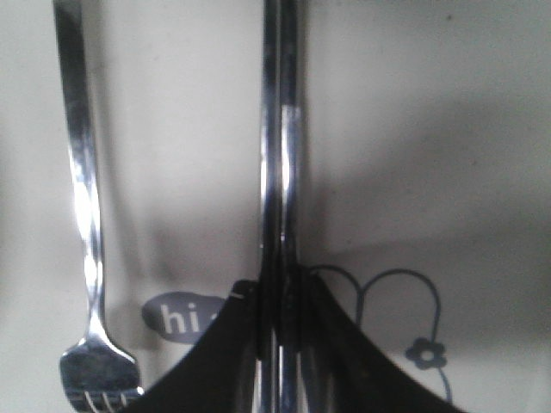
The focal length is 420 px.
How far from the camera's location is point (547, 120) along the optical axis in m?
0.107

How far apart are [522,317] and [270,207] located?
0.079 metres

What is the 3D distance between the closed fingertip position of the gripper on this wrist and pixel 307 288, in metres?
0.015

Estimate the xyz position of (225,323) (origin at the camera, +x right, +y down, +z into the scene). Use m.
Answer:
(-0.010, 0.027, 0.089)

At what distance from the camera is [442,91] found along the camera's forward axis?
0.351ft

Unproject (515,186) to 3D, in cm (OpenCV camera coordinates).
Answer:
(6.4, -0.3, 11.2)

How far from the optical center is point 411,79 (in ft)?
0.351

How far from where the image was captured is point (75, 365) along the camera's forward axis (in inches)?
4.76

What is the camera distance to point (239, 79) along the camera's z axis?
110 millimetres

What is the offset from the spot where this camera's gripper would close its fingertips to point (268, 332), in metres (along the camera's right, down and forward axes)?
(-0.004, 0.006, 0.003)

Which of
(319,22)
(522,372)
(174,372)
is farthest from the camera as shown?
(522,372)

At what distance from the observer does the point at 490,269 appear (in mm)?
119

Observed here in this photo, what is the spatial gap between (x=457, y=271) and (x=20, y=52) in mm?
132

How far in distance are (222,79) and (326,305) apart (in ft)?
0.204

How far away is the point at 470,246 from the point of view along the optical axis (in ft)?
0.386

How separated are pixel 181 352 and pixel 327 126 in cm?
8.4

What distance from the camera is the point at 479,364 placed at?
0.419 ft

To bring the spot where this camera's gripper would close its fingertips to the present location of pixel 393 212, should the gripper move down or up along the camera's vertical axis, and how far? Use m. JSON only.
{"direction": "up", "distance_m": 0.027}

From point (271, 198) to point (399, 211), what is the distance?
0.035 metres

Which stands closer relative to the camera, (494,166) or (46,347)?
(494,166)

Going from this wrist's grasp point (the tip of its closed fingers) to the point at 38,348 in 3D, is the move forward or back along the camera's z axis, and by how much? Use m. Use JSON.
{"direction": "forward", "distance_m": 0.022}

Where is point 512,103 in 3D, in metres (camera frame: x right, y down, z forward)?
(0.060, -0.023, 0.107)

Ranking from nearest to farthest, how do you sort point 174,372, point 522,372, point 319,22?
point 174,372 < point 319,22 < point 522,372

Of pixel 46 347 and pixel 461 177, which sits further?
pixel 46 347

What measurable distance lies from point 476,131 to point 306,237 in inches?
2.06

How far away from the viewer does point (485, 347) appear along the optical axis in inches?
4.95

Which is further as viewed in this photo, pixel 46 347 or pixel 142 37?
pixel 46 347
